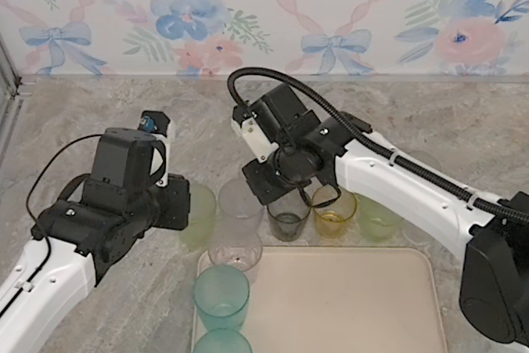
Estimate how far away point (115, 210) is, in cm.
62.4
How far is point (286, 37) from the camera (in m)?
1.216
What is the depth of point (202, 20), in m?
1.181
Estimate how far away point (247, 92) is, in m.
1.230
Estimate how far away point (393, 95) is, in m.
1.230
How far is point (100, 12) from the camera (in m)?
1.158
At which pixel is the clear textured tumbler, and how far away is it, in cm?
(239, 246), 95.6 cm
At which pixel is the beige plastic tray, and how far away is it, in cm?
(358, 336), 89.0 cm
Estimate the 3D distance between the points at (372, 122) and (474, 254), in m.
0.662
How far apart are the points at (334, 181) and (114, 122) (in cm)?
62.0
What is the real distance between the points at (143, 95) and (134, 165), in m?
0.605
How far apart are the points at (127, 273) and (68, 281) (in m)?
0.451
